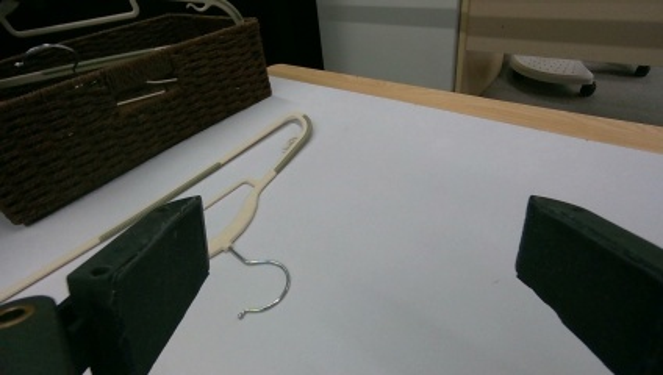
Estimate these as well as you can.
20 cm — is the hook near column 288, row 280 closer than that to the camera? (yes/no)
No.
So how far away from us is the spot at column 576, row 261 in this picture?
Around 8 cm.
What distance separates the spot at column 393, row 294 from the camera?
Around 24 cm.
